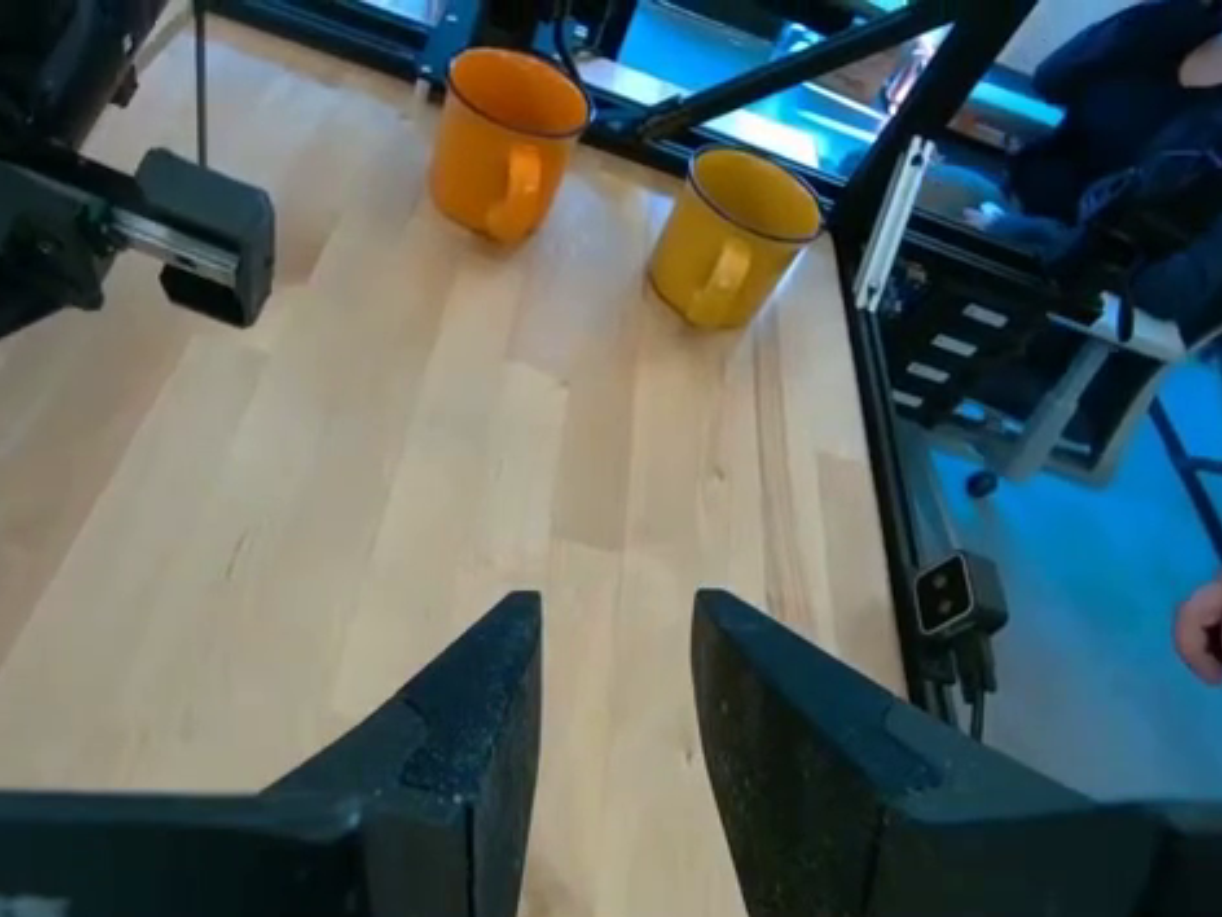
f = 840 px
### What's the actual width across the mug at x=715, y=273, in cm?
9.4 centimeters

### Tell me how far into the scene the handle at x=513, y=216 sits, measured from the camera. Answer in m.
0.615 meters

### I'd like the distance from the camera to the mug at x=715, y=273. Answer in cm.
60.4 centimeters

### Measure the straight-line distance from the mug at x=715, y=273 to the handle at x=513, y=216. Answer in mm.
153 millimeters

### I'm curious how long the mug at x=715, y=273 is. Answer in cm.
13.7 centimeters

